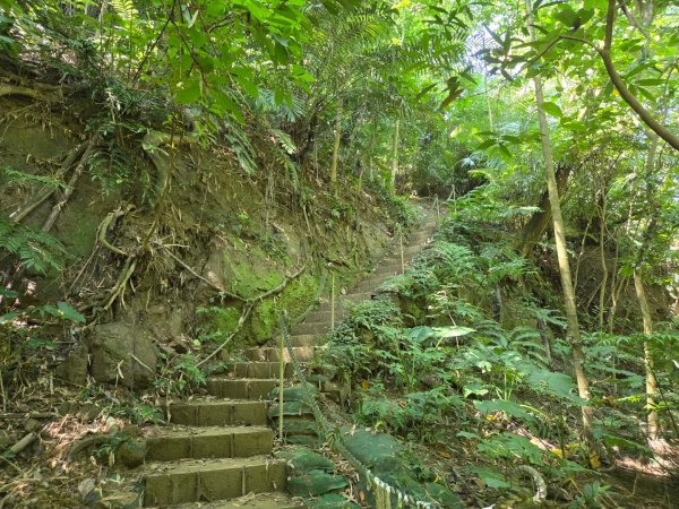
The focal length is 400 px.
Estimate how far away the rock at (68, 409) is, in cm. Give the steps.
Endpoints: (57, 409), (80, 406)
Actual size: about 16.9 cm
Size in pixels = sqrt((80 - 57)^2 + (409 - 406)^2) = 23 px
Depth = focal length * actual size / size in pixels = 400 * 16.9 / 23 = 293.9 cm
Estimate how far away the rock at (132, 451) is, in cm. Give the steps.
Endpoints: (114, 453), (146, 453)
Actual size: about 22.1 cm
Size in pixels = 146 - 114 = 32 px
Depth = focal length * actual size / size in pixels = 400 * 22.1 / 32 = 276.2 cm
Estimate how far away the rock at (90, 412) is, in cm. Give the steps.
Endpoints: (77, 412), (99, 412)
Actual size: about 16.7 cm
Size in pixels = 99 - 77 = 22 px
Depth = focal length * actual size / size in pixels = 400 * 16.7 / 22 = 303.6 cm
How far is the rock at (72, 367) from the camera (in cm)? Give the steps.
Endpoints: (80, 344), (79, 385)
Actual size: about 33.6 cm
Size in pixels = sqrt((80 - 79)^2 + (385 - 344)^2) = 41 px
Depth = focal length * actual size / size in pixels = 400 * 33.6 / 41 = 327.8 cm
